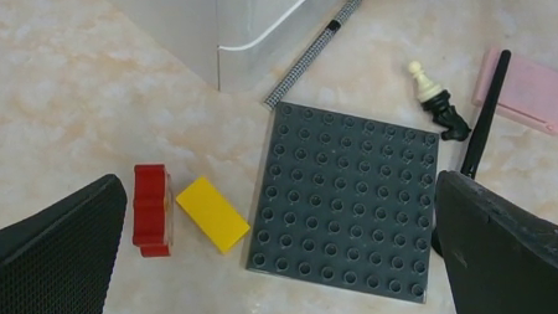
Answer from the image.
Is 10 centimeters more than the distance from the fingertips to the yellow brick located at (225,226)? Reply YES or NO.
NO.
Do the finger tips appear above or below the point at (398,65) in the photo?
Below.
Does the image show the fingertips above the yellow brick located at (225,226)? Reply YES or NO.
YES.
